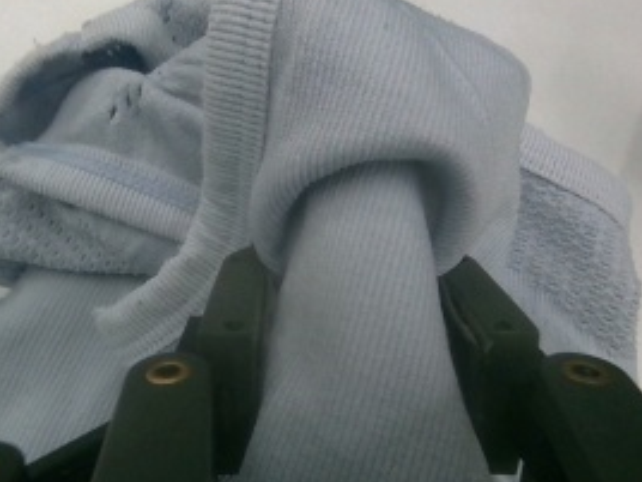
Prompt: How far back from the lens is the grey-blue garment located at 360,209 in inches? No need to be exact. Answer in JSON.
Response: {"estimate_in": 3}

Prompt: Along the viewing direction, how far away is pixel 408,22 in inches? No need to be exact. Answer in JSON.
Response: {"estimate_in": 4}

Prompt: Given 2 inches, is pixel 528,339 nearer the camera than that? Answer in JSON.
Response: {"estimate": false}

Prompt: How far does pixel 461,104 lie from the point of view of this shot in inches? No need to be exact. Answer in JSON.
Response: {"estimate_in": 4}

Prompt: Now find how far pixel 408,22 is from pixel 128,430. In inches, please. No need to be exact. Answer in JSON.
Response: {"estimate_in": 3}

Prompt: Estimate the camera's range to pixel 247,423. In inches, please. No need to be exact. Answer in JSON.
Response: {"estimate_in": 3}

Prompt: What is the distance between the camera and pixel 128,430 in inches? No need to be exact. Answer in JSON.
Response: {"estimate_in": 2}

